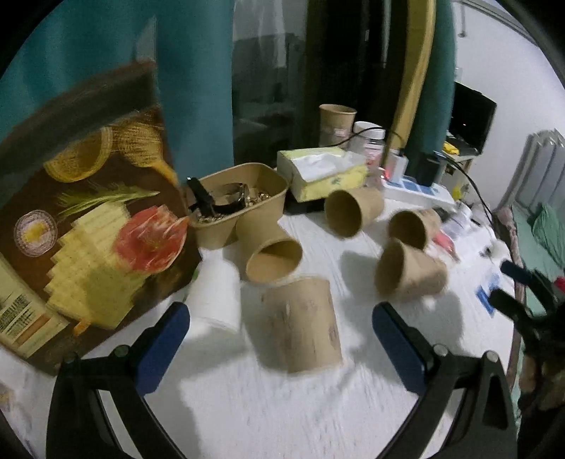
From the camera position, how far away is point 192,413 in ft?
0.519

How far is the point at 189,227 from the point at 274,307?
13.1 centimetres

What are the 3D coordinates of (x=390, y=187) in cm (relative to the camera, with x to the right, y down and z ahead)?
(22.7, -10.9, 39.6)

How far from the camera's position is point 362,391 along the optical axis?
18.0cm

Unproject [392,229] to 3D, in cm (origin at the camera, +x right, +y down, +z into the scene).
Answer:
(18.0, -1.8, 31.6)

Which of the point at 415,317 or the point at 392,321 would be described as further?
the point at 415,317

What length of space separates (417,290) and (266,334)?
0.193 meters

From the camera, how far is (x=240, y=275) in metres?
0.280

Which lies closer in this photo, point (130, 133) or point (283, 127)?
point (130, 133)

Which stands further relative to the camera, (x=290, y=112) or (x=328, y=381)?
(x=290, y=112)

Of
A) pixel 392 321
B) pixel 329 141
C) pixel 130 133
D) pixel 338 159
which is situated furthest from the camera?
pixel 329 141

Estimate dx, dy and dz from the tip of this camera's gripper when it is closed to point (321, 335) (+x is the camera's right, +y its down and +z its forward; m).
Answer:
(0.037, 0.049, 0.046)

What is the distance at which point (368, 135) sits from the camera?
0.400m

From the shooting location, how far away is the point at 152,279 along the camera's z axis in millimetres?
222

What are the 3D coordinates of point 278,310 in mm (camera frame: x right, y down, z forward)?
(-2, 67, 200)

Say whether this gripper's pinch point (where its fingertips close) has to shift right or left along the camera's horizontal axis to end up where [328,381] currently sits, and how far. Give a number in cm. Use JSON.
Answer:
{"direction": "right", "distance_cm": 5.2}

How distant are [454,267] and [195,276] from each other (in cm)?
40.1

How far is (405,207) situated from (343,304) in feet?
0.910

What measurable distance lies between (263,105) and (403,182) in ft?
2.328

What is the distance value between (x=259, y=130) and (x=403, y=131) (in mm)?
607

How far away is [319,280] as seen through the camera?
20.4 centimetres

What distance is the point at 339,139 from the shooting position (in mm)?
413

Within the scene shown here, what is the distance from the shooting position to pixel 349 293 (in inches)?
10.45

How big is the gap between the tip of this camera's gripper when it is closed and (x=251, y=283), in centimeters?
14.9

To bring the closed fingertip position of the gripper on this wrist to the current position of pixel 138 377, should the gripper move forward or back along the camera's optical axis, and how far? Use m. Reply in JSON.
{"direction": "back", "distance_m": 0.076}

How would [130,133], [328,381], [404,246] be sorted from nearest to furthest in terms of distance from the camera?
[130,133] < [328,381] < [404,246]

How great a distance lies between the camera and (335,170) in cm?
30.8
